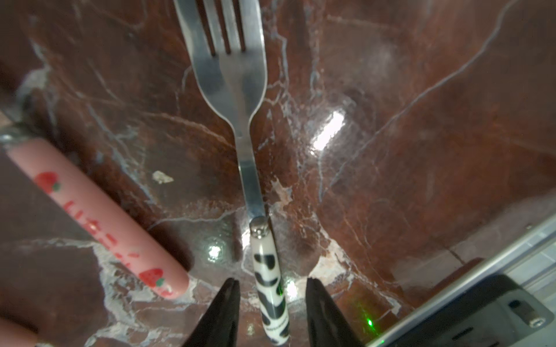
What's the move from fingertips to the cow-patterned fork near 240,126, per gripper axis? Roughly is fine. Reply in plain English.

1 inch left, 3 inches up and 0 inches forward, relative to the hand.

